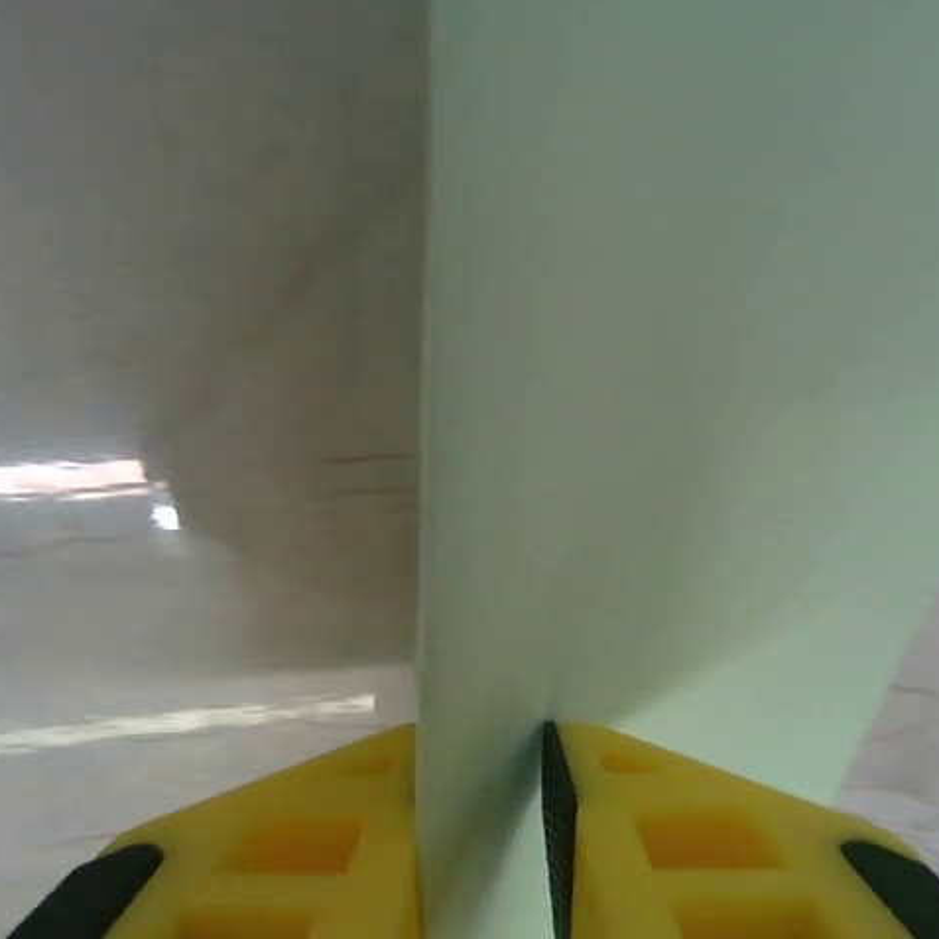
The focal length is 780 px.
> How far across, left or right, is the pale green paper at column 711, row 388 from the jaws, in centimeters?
Right by 2.6 centimeters
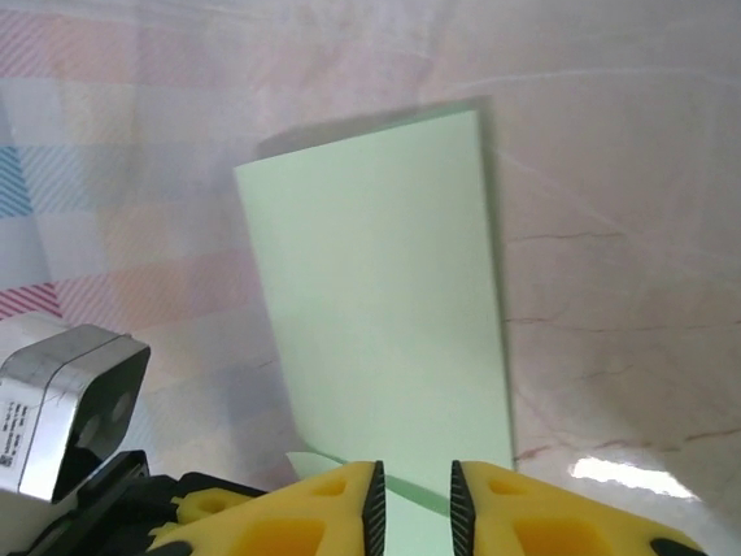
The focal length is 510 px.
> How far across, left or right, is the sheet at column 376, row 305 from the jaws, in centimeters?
Left by 1.1 centimeters
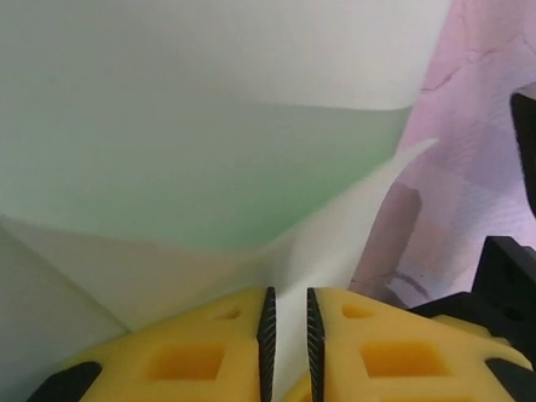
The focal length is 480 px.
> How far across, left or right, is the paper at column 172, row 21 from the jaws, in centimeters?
Left by 1.5 centimeters
